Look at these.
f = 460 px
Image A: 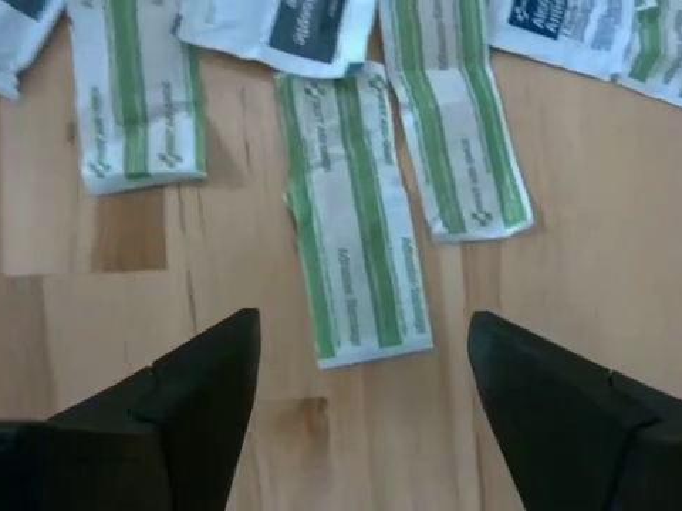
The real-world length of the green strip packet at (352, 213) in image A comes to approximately 8.4 centimetres.
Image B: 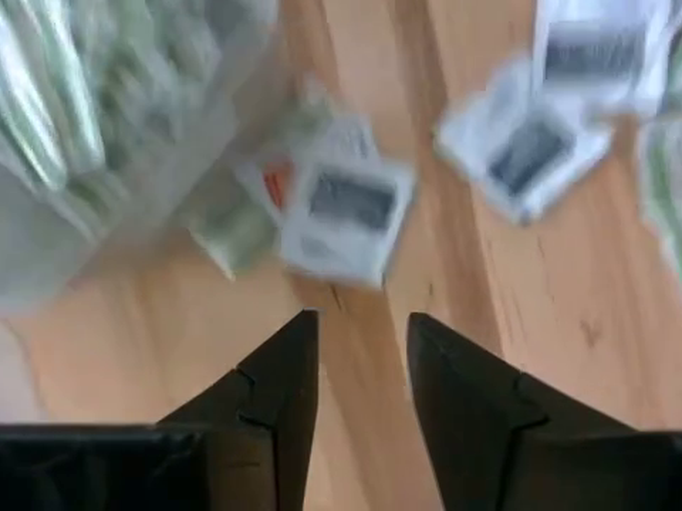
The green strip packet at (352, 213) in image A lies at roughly 13.6 centimetres from the camera.
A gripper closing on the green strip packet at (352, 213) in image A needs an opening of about 3.4 centimetres.
